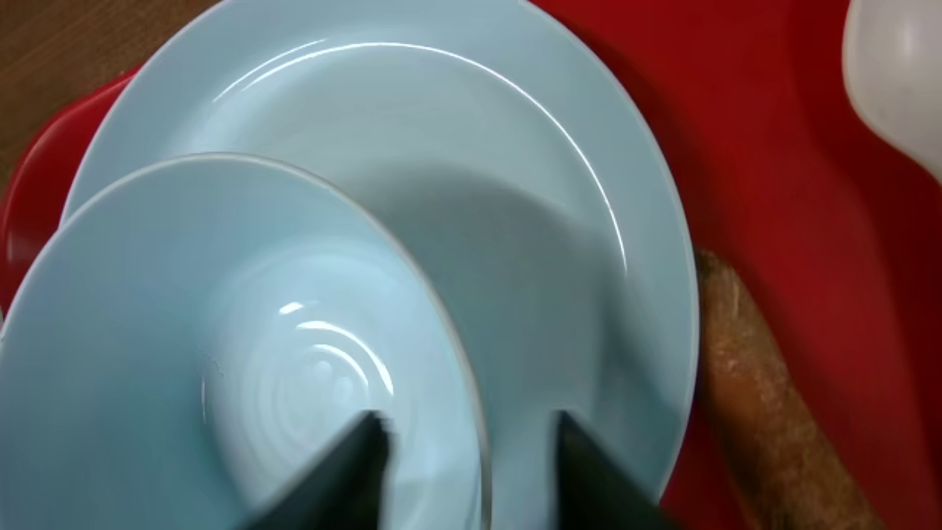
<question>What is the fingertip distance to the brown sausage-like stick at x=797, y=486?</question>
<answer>roughly 66 mm</answer>
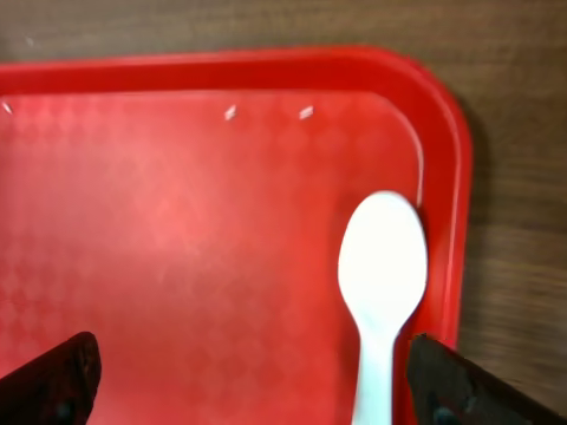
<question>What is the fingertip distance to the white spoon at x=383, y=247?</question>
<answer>roughly 80 mm</answer>
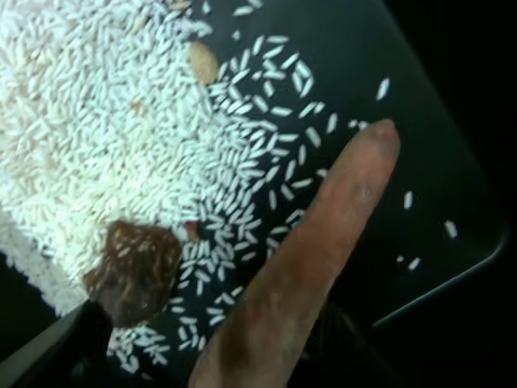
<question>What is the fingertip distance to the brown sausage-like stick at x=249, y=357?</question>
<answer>roughly 22 mm</answer>
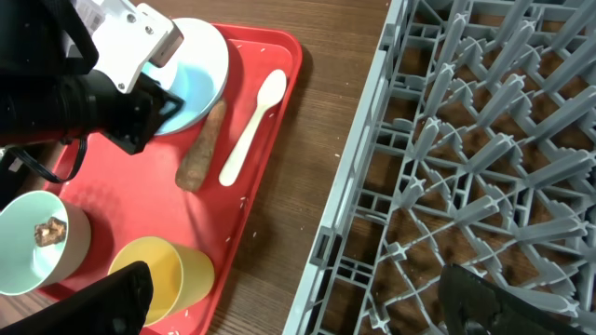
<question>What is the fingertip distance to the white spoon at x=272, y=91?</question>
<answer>roughly 315 mm</answer>
